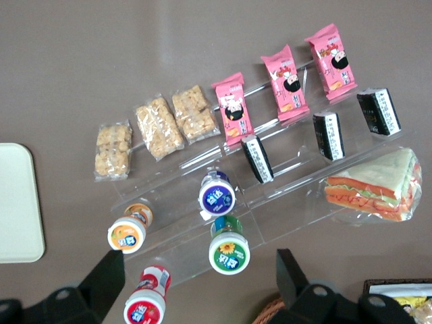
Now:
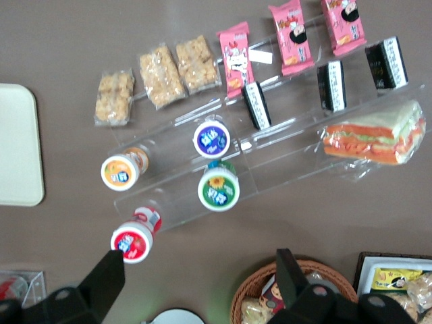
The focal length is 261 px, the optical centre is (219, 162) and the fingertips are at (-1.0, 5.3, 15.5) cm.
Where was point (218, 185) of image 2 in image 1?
[229, 251]
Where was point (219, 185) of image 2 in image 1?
[229, 251]
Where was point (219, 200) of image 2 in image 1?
[230, 264]
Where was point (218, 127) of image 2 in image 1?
[222, 187]
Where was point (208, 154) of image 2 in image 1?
[214, 213]
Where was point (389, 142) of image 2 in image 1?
[392, 202]
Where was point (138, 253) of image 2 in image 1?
[152, 321]
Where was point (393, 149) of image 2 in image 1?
[396, 208]
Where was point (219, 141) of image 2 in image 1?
[224, 200]
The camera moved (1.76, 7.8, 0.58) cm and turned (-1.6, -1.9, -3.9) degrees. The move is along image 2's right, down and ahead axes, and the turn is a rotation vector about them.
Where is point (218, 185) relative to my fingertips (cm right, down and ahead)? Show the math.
In image 1: (229, 251)
Lens distortion: small
Without the rotation = (229, 251) rotated by (1.6, 1.9, 3.9) degrees = (232, 244)
Parallax in y = 244 − 185 = 59 px
Pixels from centre = 244 − 162 = 82 px
Depth = (focal length × move down − pixels from centre × move ahead) / parallax = (261 × 7.8 − 82 × 0.58) / 59 = (2035.8 − 47.56) / 59 = 1988.24 / 59 = 33.7 cm
Right of the camera = (x − centre x) × depth / focal length = (218 − 219) × 33.7 / 261 = -0.1 cm
Down from the camera = (y − centre y) × depth / focal length = (185 − 162) × 33.7 / 261 = 3.0 cm
Offset = (right, down, depth) − fingertips = (-0.1, 3.0, 33.7) − (-1.0, 5.3, 15.5) = (0.9, -2.3, 18.2) cm
Between the fingers? no
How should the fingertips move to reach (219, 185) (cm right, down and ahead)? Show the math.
In image 1: (229, 251)
Lens distortion: small
Without the rotation = (229, 251) rotated by (1.6, 1.9, 3.9) degrees = (232, 244)
Parallax in y = 244 − 185 = 59 px
Pixels from centre = 244 − 162 = 82 px
Depth = (focal length × move down − pixels from centre × move ahead) / parallax = (261 × 7.8 − 82 × 0.58) / 59 = (2035.8 − 47.56) / 59 = 1988.24 / 59 = 33.7 cm
Right of the camera = (x − centre x) × depth / focal length = (219 − 219) × 33.7 / 261 = 0.0 cm
Down from the camera = (y − centre y) × depth / focal length = (185 − 162) × 33.7 / 261 = 3.0 cm
Offset = (right, down, depth) − fingertips = (0.0, 3.0, 33.7) − (-1.0, 5.3, 15.5) = (1.0, -2.3, 18.2) cm
Between the fingers? no
